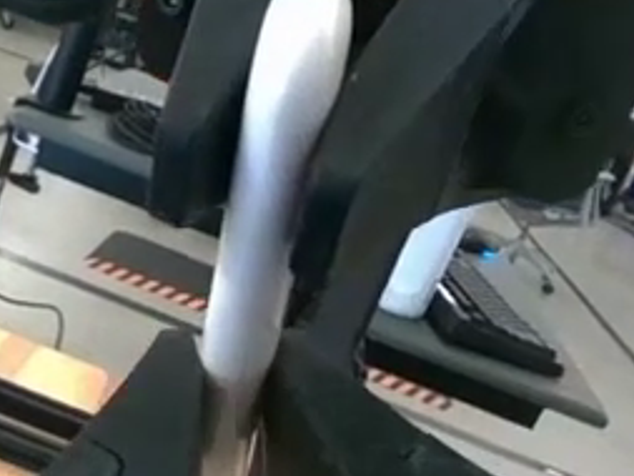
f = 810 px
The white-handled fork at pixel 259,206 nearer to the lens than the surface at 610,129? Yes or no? Yes.
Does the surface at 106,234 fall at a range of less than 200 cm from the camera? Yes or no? No.
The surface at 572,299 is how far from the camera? Roughly 4.97 m.
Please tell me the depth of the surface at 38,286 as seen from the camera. Roughly 2.68 m.
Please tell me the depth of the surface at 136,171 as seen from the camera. Roughly 0.93 m.
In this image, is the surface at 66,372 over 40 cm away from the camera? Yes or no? Yes.
